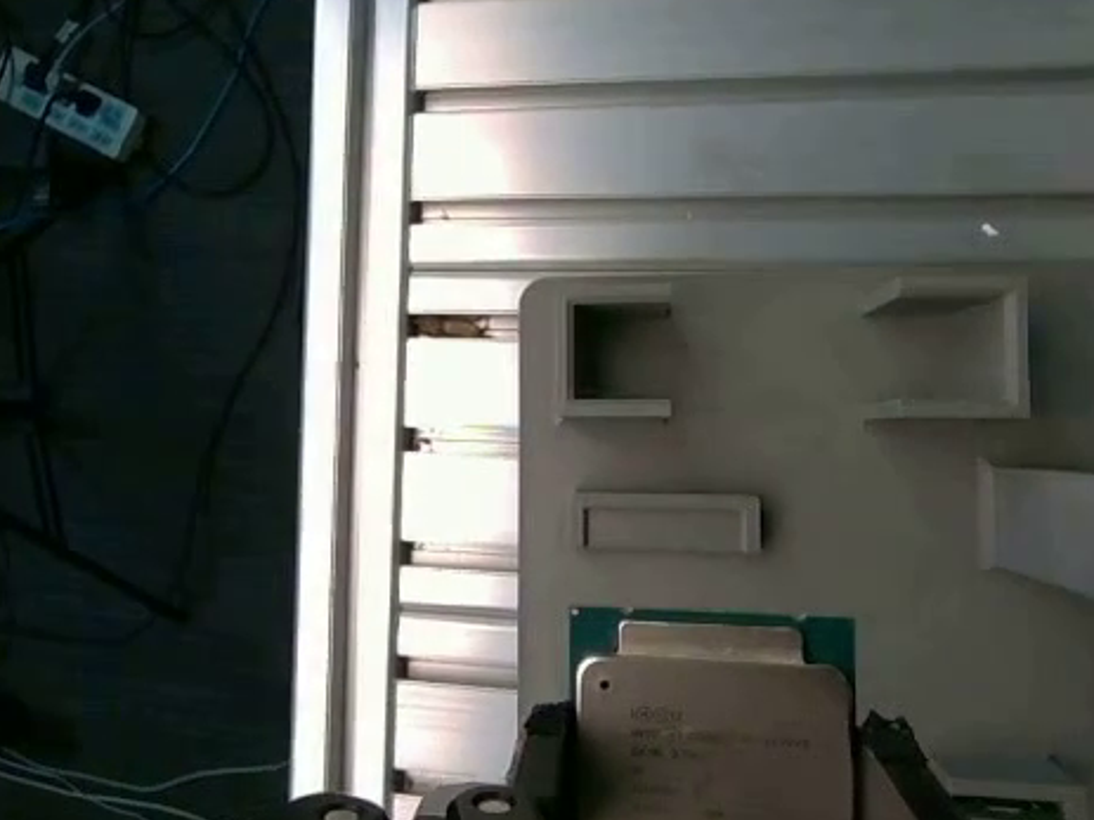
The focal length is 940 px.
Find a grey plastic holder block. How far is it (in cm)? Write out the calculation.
Pixel: (960, 322)
Endpoints: (945, 275), (945, 419)
Size in pixels = 419 - 275 = 144 px
Physical size ~ 4.0 cm
Depth = focal length * physical size / size in pixels = 940 * 4.0 / 144 = 26.1 cm
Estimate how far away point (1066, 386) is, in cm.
27.8
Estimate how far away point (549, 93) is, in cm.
31.7
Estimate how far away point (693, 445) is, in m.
0.298
